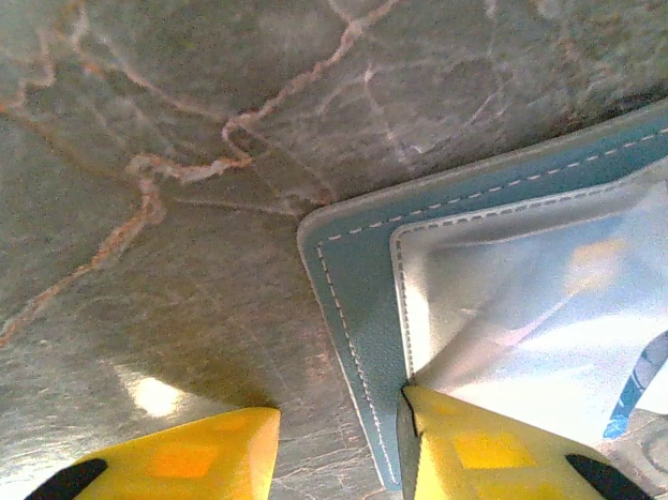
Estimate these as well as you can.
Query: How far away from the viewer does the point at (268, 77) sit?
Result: About 1.9 inches.
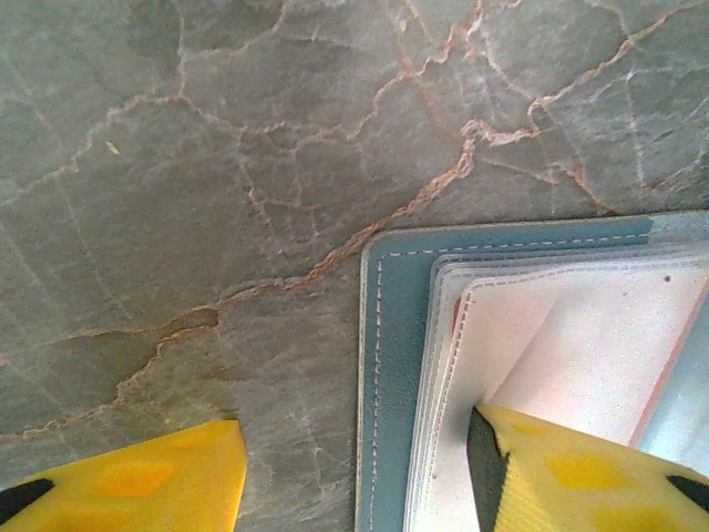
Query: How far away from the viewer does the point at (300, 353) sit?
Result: About 3.4 inches.
